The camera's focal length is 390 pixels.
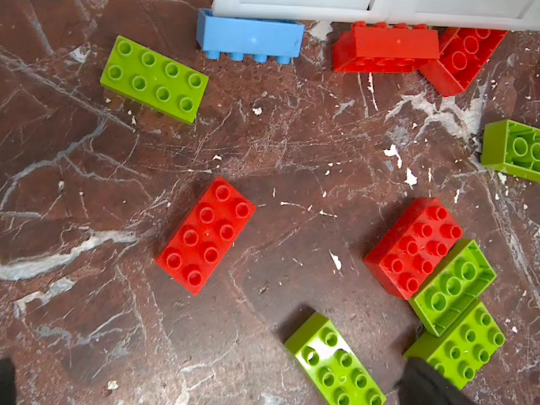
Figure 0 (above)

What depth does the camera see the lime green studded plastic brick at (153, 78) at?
9.2 in.

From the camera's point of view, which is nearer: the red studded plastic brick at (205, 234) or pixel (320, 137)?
The red studded plastic brick at (205, 234).

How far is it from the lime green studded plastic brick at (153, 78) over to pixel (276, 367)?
7.7 in.

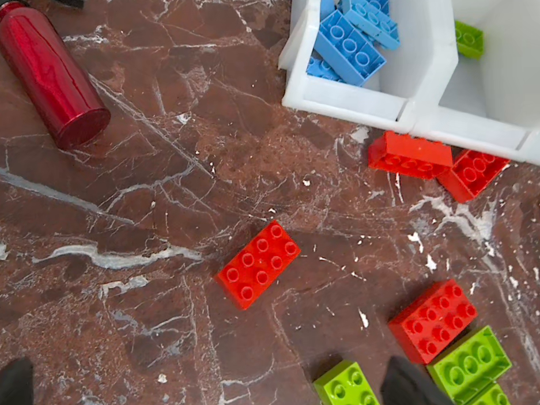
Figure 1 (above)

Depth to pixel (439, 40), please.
13.6 in.

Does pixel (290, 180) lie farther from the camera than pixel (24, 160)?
Yes.

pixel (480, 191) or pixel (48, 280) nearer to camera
Pixel (48, 280).

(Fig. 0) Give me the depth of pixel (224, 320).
10.4 in.

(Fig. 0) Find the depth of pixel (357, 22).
10.4 in.

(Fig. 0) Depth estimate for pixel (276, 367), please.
10.9 in.

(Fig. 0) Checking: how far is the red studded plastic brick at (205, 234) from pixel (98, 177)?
3.0 in.

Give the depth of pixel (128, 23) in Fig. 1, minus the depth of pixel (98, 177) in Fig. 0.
4.3 in.

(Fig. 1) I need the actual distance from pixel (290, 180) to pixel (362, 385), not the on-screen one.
6.1 in.

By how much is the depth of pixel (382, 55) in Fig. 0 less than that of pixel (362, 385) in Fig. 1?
1.6 in.

